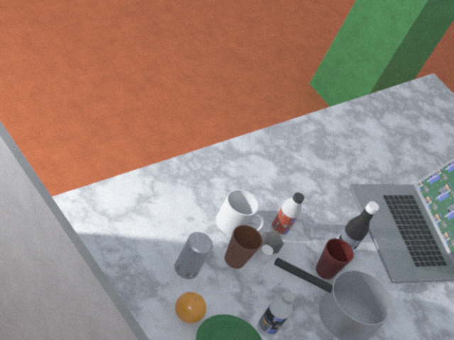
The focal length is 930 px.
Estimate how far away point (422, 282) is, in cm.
266.9
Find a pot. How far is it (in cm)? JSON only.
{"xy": [352, 299], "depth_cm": 253.1}
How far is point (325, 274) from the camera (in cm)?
253.5
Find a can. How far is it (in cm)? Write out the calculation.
Pixel: (193, 255)
Opposite edges: (182, 277), (204, 233)
Span in pixels = √((204 − 182)² + (277 − 233)²) = 49 px
Real span ≈ 12.9 cm
Depth = focal length × real span / span in pixels = 930 × 12.9 / 49 = 244.8 cm
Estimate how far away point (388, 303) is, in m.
2.458
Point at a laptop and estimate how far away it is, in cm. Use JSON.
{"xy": [413, 226], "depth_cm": 279.5}
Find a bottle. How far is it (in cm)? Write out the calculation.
Pixel: (287, 214)
Opposite edges: (280, 208), (296, 218)
Span in pixels = √((296 − 280)² + (218 − 208)²) = 19 px
Real span ≈ 5.2 cm
Depth = focal length × real span / span in pixels = 930 × 5.2 / 19 = 254.5 cm
